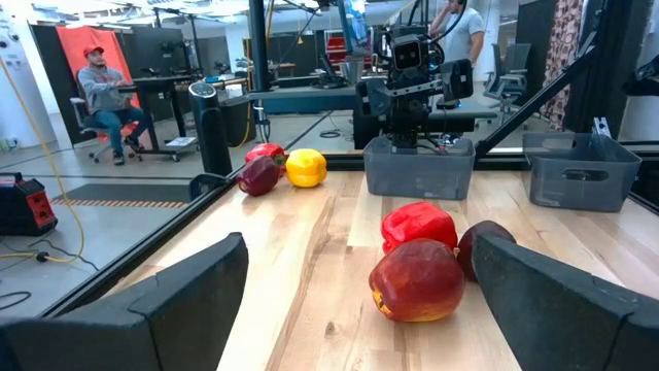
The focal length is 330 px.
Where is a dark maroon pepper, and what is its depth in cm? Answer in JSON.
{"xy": [259, 174], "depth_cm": 65.3}
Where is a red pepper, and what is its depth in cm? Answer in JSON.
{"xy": [419, 221], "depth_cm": 39.0}
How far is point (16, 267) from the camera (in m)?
2.151
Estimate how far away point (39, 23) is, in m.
3.875
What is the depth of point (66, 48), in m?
4.015
